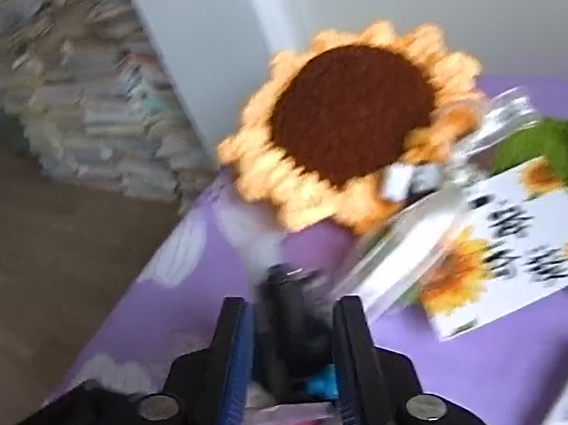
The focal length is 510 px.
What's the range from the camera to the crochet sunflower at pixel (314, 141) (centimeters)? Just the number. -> 35.5
